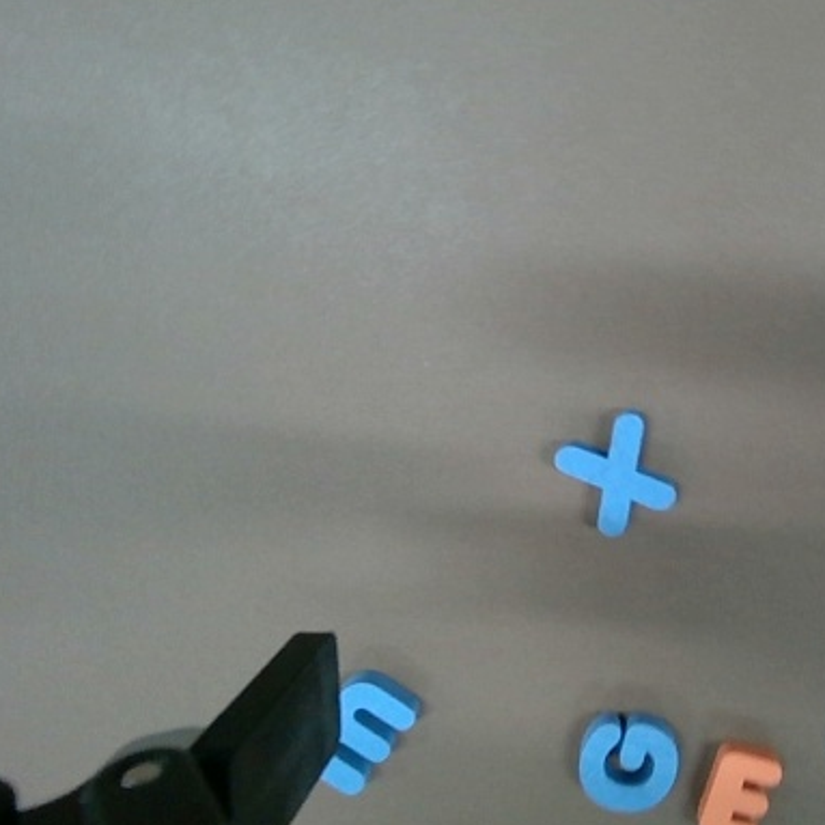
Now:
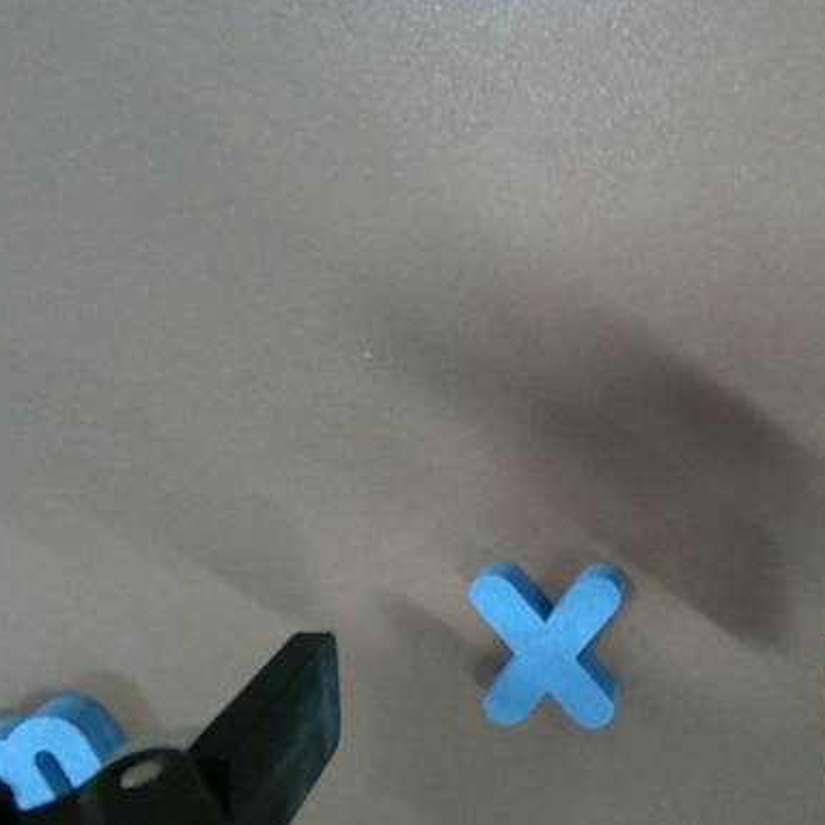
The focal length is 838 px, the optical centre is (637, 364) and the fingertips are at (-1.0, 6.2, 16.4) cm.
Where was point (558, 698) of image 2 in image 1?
[642, 501]
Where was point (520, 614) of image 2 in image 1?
[592, 462]
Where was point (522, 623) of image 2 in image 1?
[595, 467]
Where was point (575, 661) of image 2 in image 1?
[637, 473]
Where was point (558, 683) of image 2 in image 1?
[636, 491]
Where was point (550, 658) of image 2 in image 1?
[622, 478]
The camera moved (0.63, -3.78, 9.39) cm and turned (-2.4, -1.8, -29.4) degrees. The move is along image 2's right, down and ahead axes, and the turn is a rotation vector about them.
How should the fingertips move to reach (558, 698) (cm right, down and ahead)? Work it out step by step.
Match in image 1: (642, 501)
Lens distortion: small
With the camera's turn undone = (642, 501) rotated by (2.4, 1.8, 29.4) degrees = (608, 458)
Disparity in y = 458 - 698 = -240 px
Pixels from centre = 458 - 364 = 94 px
Depth = (focal length × move down - pixels from centre × move ahead) / disparity = (838 × (-3.78) - 94 × 9.39) / (-240) = (-3167.64 - 882.66) / (-240) = -4050.3 / (-240) = 16.9 cm
Right of the camera = (x - centre x) × depth / focal length = (558 - 637) × 16.9 / 838 = -1.6 cm
Down from the camera = (y - centre y) × depth / focal length = (698 - 364) × 16.9 / 838 = 6.7 cm
From the fingertips = (right, down, depth) - fingertips = (-1.6, 6.7, 16.9) - (-1.0, 6.2, 16.4) = (-0.6, 0.5, 0.5) cm
Would the fingertips close on that exact spot? yes
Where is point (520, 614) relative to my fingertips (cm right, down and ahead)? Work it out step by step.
Match in image 1: (592, 462)
Lens distortion: small
With the camera's turn undone = (592, 462) rotated by (2.4, 1.8, 29.4) degrees = (584, 400)
Disparity in y = 400 - 614 = -214 px
Pixels from centre = 400 - 364 = 36 px
Depth = (focal length × move down - pixels from centre × move ahead) / disparity = (838 × (-3.78) - 36 × 9.39) / (-214) = (-3167.64 - 338.04) / (-214) = -3505.68 / (-214) = 16.4 cm
Right of the camera = (x - centre x) × depth / focal length = (520 - 637) × 16.4 / 838 = -2.3 cm
Down from the camera = (y - centre y) × depth / focal length = (614 - 364) × 16.4 / 838 = 4.9 cm
From the fingertips = (right, down, depth) - fingertips = (-2.3, 4.9, 16.4) - (-1.0, 6.2, 16.4) = (-1.3, -1.3, 0.0) cm
Would the fingertips close on that exact spot? maybe
